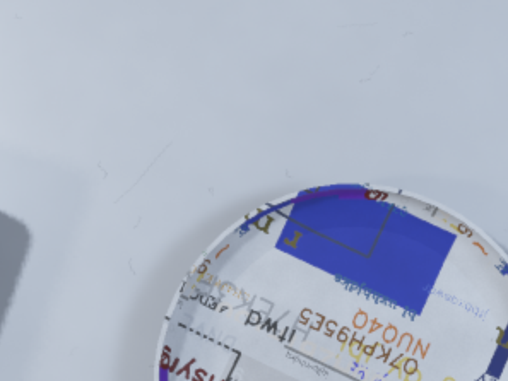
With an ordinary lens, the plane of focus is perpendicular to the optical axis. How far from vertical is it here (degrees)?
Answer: 78
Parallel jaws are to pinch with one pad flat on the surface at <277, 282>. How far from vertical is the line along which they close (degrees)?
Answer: 0
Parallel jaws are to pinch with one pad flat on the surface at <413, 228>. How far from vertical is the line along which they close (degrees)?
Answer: 24
